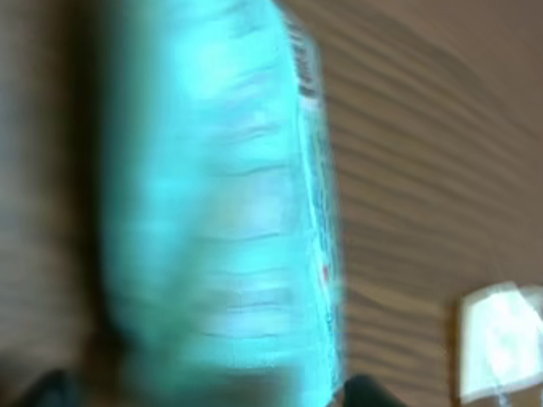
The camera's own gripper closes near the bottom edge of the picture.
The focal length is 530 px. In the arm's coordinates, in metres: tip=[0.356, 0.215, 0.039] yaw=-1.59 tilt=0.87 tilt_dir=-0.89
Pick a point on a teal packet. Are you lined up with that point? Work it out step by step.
Teal packet: at (218, 179)
Going straight down, the gripper lands at: (180, 387)
Gap right in the image ≈ 0.004 m
Gap up in the image ≈ 0.041 m
Image right, in the arm's axes = (cos(yaw), sin(yaw)) = (cos(-1.59), sin(-1.59)) = (-0.019, -1.000)
Image up, in the arm's axes = (-sin(yaw), cos(yaw)) = (1.000, -0.019)
Move = gap right * image right + gap up * image up = 0.004 * (-0.019, -1.000) + 0.041 * (1.000, -0.019) = (0.041, -0.005) m
Goal = tip + move = (0.356, 0.215) + (0.041, -0.005) = (0.397, 0.210) m
Distance to move = sqrt(0.041^2 + (-0.005)^2) = 0.041 m
Lined up (within 0.02 m)? 0.041 >= 0.02, so no
